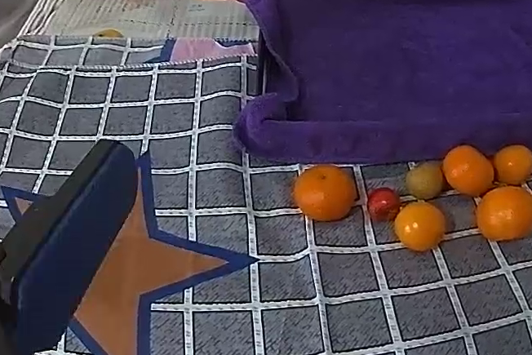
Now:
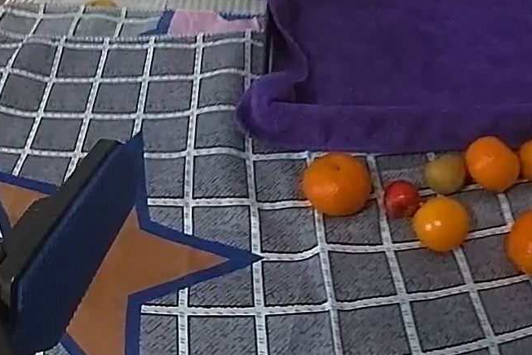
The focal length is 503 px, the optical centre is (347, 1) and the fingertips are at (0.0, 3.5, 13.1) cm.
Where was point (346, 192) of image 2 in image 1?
[333, 199]
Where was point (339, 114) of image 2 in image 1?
[328, 129]
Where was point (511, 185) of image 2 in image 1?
[486, 189]
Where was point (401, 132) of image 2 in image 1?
[385, 144]
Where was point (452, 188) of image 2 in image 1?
[431, 193]
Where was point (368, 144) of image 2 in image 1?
[354, 156]
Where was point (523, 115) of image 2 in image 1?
[501, 124]
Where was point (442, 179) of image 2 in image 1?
[422, 186]
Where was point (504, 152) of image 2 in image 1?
[479, 159]
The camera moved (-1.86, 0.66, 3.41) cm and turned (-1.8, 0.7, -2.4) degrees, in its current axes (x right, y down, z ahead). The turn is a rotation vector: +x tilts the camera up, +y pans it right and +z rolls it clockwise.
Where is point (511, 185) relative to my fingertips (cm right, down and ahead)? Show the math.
In image 1: (486, 189)
Lens distortion: too large to triangulate
Depth by eye ≈ 30.7 cm
Right of the camera ≈ 10.9 cm
Down from the camera ≈ 12.3 cm
Offset = (right, down, depth) - fingertips = (10.9, 12.3, 30.7) - (0.0, 3.5, 13.1) = (10.9, 8.8, 17.6) cm
Is that point where the fingertips would close? no
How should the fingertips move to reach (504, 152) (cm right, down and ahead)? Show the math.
In image 1: (479, 159)
Lens distortion: too large to triangulate
Depth by eye ≈ 30.7 cm
Right of the camera ≈ 10.3 cm
Down from the camera ≈ 9.8 cm
Offset = (right, down, depth) - fingertips = (10.3, 9.8, 30.7) - (0.0, 3.5, 13.1) = (10.3, 6.3, 17.6) cm
Is that point where the fingertips would close? no
